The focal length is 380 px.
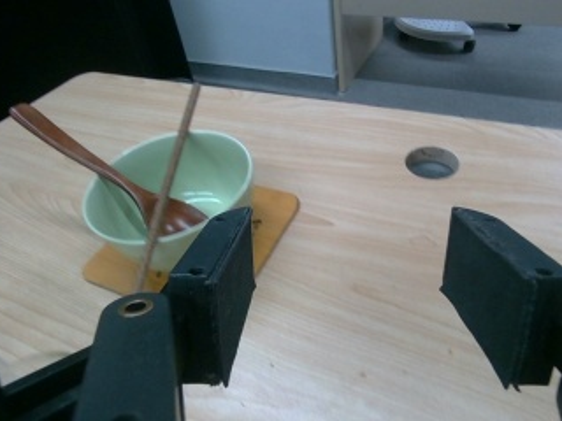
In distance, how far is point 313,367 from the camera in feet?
0.778

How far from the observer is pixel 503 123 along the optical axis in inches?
14.83

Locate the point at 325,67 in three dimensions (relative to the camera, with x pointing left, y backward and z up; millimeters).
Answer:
(-191, -1588, 602)

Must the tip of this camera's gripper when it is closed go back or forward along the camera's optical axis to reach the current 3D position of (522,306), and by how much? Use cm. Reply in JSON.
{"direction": "back", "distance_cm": 4.5}

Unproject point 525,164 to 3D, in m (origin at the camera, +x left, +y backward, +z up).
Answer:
(-0.227, -0.331, 0.043)

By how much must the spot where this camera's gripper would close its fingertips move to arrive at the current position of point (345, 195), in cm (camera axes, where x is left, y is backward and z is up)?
(-3.9, -22.9, 2.2)

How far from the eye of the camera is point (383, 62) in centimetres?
175.8

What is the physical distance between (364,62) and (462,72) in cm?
45.1

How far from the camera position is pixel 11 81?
1295 mm

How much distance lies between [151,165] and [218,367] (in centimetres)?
27.9

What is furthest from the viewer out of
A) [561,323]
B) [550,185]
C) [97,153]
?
[97,153]

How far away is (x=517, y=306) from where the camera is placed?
0.067m

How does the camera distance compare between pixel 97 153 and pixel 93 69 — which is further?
pixel 93 69

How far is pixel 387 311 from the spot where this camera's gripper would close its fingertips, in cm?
16.4

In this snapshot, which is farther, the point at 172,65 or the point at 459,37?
the point at 459,37

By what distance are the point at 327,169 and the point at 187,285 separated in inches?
12.17

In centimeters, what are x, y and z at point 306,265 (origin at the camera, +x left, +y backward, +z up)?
(-2.0, -29.3, -4.3)

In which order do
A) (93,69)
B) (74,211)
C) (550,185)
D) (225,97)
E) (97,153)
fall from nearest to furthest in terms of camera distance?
(550,185)
(74,211)
(97,153)
(225,97)
(93,69)

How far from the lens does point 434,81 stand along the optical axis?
5.177ft

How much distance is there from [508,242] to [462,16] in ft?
4.744

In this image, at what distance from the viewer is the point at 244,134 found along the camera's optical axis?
0.433m

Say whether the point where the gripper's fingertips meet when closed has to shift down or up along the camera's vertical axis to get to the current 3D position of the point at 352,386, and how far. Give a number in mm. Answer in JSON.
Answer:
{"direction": "down", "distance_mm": 98}

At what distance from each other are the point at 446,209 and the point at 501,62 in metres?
1.686

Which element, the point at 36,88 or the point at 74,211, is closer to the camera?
the point at 74,211

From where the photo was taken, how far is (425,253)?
28.2 centimetres

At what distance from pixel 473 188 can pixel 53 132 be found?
13.44 inches

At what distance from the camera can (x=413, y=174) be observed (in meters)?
0.345
